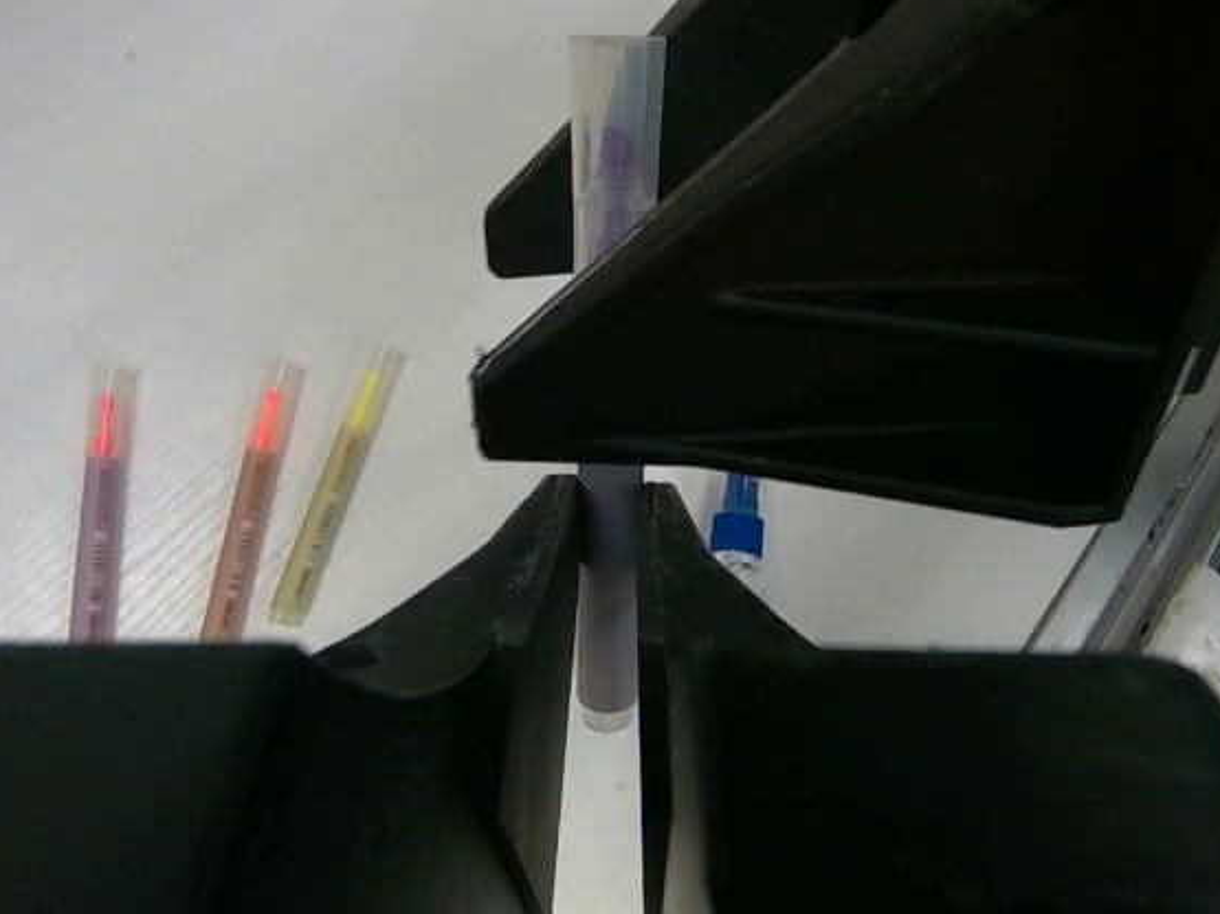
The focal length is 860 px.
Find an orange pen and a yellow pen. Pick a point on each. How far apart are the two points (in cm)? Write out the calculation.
Orange pen: pixel (223, 622), depth ≈ 32.4 cm
Yellow pen: pixel (350, 447), depth ≈ 34.5 cm
Difference in the image plane ≈ 7.8 cm
Depth difference = 34.5 - 32.4 = 2.1 cm
Total distance = √(difference in the image plane² + depth difference²) = √(7.8² + 2.1²) = 8.1 cm
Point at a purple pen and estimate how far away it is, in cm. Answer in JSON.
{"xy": [111, 392], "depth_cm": 34.1}
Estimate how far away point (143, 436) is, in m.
0.339
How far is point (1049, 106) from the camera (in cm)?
8.5
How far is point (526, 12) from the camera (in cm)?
43.0
